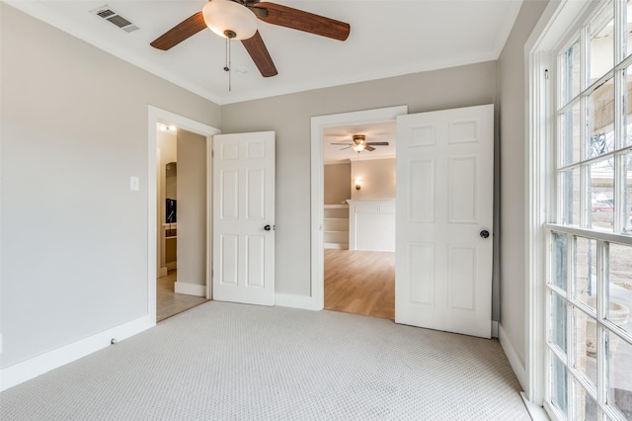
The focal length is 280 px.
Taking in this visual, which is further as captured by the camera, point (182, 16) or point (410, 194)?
point (410, 194)

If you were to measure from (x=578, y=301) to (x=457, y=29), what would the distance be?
2011 millimetres

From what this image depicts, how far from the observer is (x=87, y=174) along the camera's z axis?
2172 millimetres

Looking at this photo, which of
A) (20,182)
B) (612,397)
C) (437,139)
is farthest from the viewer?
(437,139)

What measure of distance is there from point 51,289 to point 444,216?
3.09 meters

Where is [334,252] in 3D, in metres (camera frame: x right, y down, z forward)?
(0.46, 1.07, 7.17)

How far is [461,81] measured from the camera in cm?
257

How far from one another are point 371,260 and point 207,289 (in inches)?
140

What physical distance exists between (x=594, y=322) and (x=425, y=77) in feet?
7.60

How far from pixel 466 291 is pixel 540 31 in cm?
194

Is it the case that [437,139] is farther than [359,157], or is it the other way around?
[359,157]

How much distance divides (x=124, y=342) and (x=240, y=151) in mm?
2140

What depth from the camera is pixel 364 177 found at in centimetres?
778

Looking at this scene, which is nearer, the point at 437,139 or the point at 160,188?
the point at 437,139

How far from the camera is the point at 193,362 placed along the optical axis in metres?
2.03

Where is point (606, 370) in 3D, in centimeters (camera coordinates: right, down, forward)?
(111, 61, 108)

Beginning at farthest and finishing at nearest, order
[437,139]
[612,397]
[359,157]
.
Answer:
[359,157] → [437,139] → [612,397]

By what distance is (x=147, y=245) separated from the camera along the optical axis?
2645mm

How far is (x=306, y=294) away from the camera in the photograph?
3.14m

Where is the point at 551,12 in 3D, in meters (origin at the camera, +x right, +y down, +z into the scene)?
(1.10, -0.92, 1.31)

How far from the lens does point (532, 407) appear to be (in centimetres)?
153

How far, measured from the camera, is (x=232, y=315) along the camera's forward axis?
2.92 meters

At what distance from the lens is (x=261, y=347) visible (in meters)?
2.24
